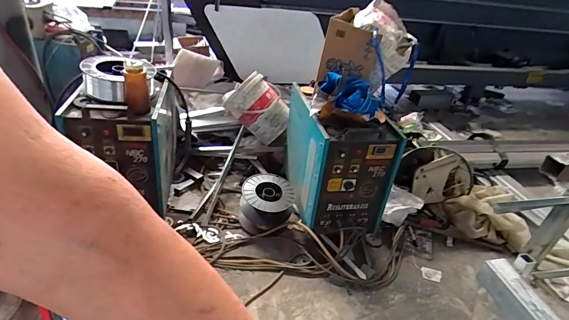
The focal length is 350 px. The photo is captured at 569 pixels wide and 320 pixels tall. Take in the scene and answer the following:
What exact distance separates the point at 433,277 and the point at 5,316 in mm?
1726

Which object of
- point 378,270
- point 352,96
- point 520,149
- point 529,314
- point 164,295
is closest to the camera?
point 164,295

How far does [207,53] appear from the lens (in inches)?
102.88

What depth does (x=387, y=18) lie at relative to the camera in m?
1.48

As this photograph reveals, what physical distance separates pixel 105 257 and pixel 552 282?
6.684 feet

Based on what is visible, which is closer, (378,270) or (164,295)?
(164,295)

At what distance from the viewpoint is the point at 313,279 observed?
1561 millimetres

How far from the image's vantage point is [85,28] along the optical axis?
2.03 meters

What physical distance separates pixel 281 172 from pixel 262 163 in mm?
135

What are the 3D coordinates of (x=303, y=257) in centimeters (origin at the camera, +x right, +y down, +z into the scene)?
(8.7, 44.6, 161.7)

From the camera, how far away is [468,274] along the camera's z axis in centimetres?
164.3

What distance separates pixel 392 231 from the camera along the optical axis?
1818mm

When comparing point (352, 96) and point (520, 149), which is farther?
point (520, 149)

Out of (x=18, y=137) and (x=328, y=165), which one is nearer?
(x=18, y=137)

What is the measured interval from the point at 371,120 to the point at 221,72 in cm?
138.2

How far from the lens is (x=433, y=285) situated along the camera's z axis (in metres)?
1.59

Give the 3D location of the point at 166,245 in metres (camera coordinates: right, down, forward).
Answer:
(-0.077, 0.056, 0.233)

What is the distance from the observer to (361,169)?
1501 mm

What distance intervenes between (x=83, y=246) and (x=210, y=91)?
216.8 cm

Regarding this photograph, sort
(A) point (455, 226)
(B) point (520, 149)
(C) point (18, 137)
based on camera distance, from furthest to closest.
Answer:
(B) point (520, 149) > (A) point (455, 226) > (C) point (18, 137)

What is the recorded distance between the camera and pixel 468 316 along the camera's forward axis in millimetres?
1460

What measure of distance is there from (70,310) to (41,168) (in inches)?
3.74

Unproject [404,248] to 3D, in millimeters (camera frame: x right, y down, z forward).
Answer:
(585, 434, 1736)
